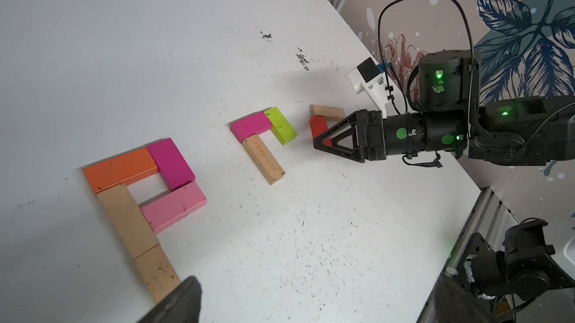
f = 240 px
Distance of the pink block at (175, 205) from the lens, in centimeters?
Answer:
26.8 cm.
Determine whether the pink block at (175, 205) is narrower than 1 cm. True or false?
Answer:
False.
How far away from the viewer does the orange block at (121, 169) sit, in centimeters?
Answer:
26.1 cm.
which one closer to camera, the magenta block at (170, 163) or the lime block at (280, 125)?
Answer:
The magenta block.
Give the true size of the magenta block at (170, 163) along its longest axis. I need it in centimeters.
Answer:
6.2 cm.
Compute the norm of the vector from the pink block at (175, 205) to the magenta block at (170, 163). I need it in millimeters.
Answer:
50 mm.
